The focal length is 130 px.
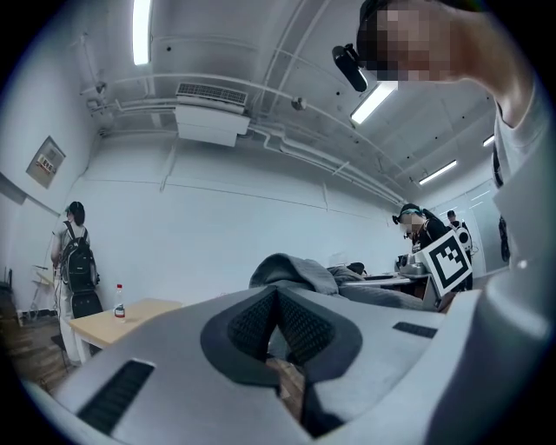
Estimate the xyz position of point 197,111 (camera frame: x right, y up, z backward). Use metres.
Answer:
(-1.014, 1.411, -1.231)

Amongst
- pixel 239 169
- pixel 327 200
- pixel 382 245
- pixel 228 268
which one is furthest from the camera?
pixel 382 245

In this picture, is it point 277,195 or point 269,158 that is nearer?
point 277,195

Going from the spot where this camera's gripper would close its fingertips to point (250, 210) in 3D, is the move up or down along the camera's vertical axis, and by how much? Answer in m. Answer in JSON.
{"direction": "up", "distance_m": 0.206}

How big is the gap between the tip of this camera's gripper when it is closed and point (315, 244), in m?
2.053

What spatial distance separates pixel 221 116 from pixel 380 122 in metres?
3.252

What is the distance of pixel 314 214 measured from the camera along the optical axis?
2.245 m

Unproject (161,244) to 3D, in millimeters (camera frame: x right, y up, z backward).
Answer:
(-1353, -270, -1231)

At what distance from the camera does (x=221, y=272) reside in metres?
1.410

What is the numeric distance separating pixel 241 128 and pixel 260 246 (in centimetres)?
165.6

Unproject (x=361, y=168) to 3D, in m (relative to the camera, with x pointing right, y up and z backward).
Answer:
(2.134, 1.347, -2.833)

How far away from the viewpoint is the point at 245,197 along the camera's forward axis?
1.852 m

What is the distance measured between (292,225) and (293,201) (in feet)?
1.439

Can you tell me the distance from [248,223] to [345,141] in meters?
2.999

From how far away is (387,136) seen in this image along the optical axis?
2.348 m

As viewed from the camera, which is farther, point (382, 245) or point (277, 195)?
point (382, 245)

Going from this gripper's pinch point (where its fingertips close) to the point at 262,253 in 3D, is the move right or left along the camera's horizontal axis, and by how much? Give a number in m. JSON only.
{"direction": "left", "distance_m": 0.193}

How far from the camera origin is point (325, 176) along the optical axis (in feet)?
9.133

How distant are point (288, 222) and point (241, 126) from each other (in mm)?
1555

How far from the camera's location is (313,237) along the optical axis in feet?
6.787

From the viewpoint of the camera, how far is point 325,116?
211.6cm

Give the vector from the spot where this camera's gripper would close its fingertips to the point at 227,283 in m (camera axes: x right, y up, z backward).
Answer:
(-0.585, -0.669, -1.277)

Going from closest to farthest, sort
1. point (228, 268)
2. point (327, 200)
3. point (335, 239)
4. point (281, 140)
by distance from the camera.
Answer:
point (228, 268), point (281, 140), point (335, 239), point (327, 200)

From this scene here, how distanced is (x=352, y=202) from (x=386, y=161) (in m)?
2.075

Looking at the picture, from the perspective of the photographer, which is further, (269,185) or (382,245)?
(382,245)

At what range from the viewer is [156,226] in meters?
1.267

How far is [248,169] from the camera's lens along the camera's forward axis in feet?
6.764
